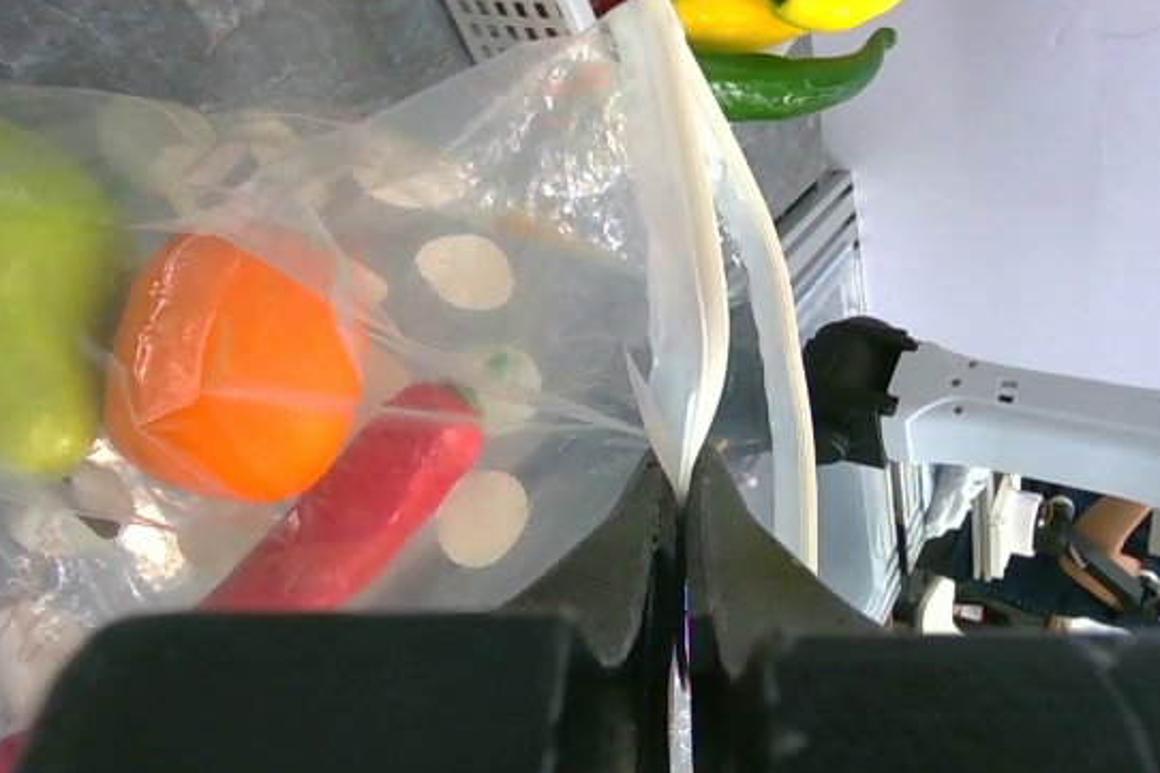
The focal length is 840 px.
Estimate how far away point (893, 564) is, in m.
1.067
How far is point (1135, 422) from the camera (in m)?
0.442
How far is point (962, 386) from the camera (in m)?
0.488
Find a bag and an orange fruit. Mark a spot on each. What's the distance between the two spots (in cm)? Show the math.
Bag: at (324, 362), depth ≈ 23.1 cm
Orange fruit: at (234, 373), depth ≈ 21.6 cm
Offset in the image plane ≈ 1.7 cm
Depth offset = 23.1 − 21.6 = 1.5 cm
Distance = √(offset in the image plane² + depth offset²) = √(1.7² + 1.5²) = 2.3 cm
